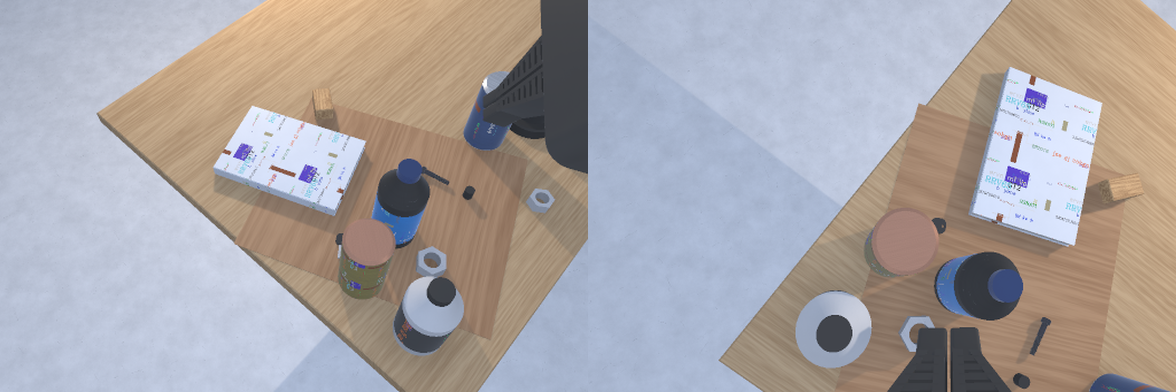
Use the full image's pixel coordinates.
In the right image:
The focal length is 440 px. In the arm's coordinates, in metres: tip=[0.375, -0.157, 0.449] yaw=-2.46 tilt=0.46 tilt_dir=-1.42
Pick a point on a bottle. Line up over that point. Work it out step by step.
Bottle: pixel (833, 328)
Where the gripper would land: (866, 304)
Error right in the image: about -0.036 m
Error up in the image: about -0.013 m
Image right, in the arm's axes = (cos(yaw), sin(yaw)) = (cos(-2.46), sin(-2.46)) = (-0.777, -0.630)
Image up, in the arm's axes = (-sin(yaw), cos(yaw)) = (0.630, -0.777)
Move = error right * image right + error up * image up = -0.036 * (-0.777, -0.630) + (-0.013) * (0.630, -0.777) = (0.020, 0.033) m
Goal = tip + move = (0.375, -0.157) + (0.020, 0.033) = (0.395, -0.124) m
Distance to move = sqrt(0.020^2 + 0.033^2) = 0.039 m
Lined up already (within 0.02 m)? 0.039 >= 0.02, so no
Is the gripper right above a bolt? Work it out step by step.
Bolt: pixel (1040, 335)
Where the gripper would land: (866, 304)
Error right in the image: about 0.217 m
Error up in the image: about -0.041 m
Image right, in the arm's axes = (cos(yaw), sin(yaw)) = (cos(-2.46), sin(-2.46)) = (-0.777, -0.630)
Image up, in the arm's axes = (-sin(yaw), cos(yaw)) = (0.630, -0.777)
Move = error right * image right + error up * image up = 0.217 * (-0.777, -0.630) + (-0.041) * (0.630, -0.777) = (-0.194, -0.105) m
Goal = tip + move = (0.375, -0.157) + (-0.194, -0.105) = (0.181, -0.262) m
Distance to move = sqrt((-0.194)^2 + (-0.105)^2) = 0.221 m
Lined up (within 0.02 m)? 0.221 >= 0.02, so no
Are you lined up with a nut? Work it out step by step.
Nut: pixel (907, 327)
Where the gripper would land: (866, 304)
Error right in the image: about 0.046 m
Error up in the image: about -0.026 m
Image right, in the arm's axes = (cos(yaw), sin(yaw)) = (cos(-2.46), sin(-2.46)) = (-0.777, -0.630)
Image up, in the arm's axes = (-sin(yaw), cos(yaw)) = (0.630, -0.777)
Move = error right * image right + error up * image up = 0.046 * (-0.777, -0.630) + (-0.026) * (0.630, -0.777) = (-0.052, -0.009) m
Goal = tip + move = (0.375, -0.157) + (-0.052, -0.009) = (0.323, -0.166) m
Distance to move = sqrt((-0.052)^2 + (-0.009)^2) = 0.053 m
Lined up (within 0.02 m)? 0.053 >= 0.02, so no
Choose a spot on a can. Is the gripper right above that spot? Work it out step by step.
Can: pixel (901, 243)
Where the gripper would land: (866, 304)
Error right in the image: about 0.023 m
Error up in the image: about 0.062 m
Image right, in the arm's axes = (cos(yaw), sin(yaw)) = (cos(-2.46), sin(-2.46)) = (-0.777, -0.630)
Image up, in the arm's axes = (-sin(yaw), cos(yaw)) = (0.630, -0.777)
Move = error right * image right + error up * image up = 0.023 * (-0.777, -0.630) + 0.062 * (0.630, -0.777) = (0.021, -0.063) m
Goal = tip + move = (0.375, -0.157) + (0.021, -0.063) = (0.396, -0.220) m
Distance to move = sqrt(0.021^2 + (-0.063)^2) = 0.066 m
Lined up (within 0.02 m)? 0.066 >= 0.02, so no
